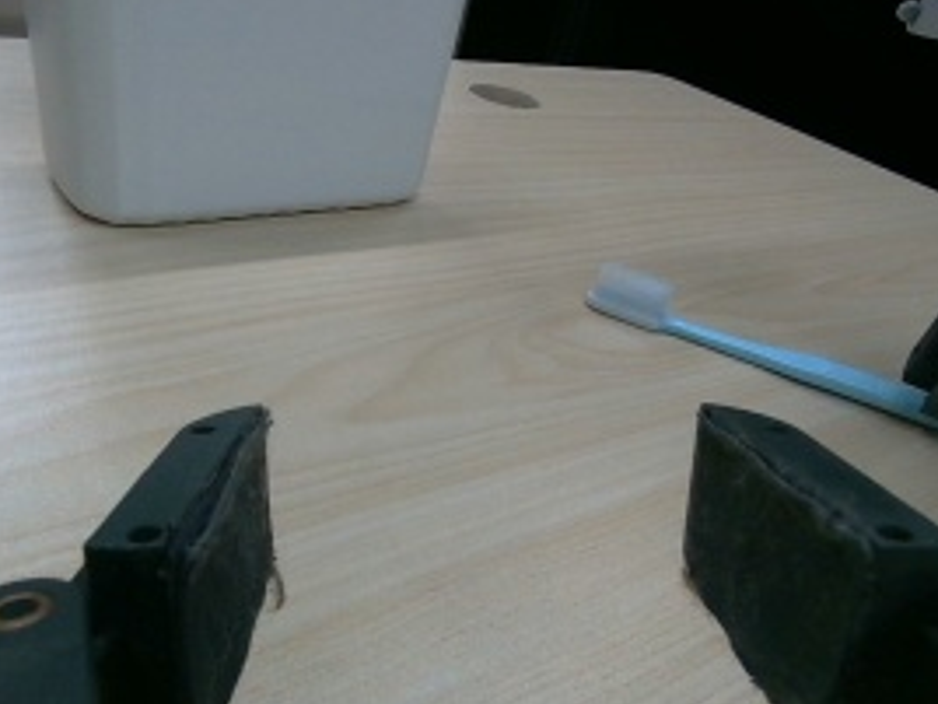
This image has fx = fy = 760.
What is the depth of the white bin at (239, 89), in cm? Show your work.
True size: about 14.0 cm
Edges: (40, 103), (439, 103)
Size in pixels = 439 - 40 = 399 px
Depth = focal length * true size / size in pixels = 760 * 14.0 / 399 = 26.7 cm
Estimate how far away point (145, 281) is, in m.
0.233
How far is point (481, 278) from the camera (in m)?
0.282
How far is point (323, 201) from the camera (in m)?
0.294
